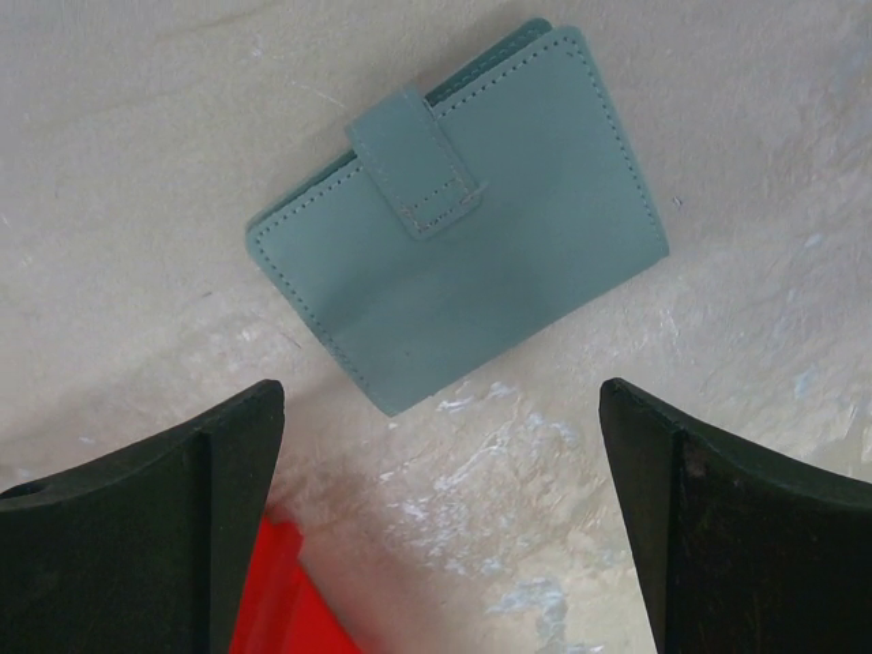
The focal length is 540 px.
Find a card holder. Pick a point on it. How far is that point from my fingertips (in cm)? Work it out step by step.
Where the fingertips would meet: pixel (440, 391), depth: about 15.0 cm
Card holder: pixel (485, 205), depth: about 14.7 cm
Forward = object depth - fingertip depth = 14.7 - 15.0 = -0.3 cm
Right of the fingertips: about 1.2 cm
Down from the fingertips: about -5.1 cm
Total distance = sqrt(forward^2 + right^2 + down^2) = sqrt((-0.3)^2 + 1.2^2 + (-5.1)^2) = 5.2 cm
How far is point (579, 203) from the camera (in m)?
0.149
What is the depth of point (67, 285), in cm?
17.4
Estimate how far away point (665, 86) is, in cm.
16.0
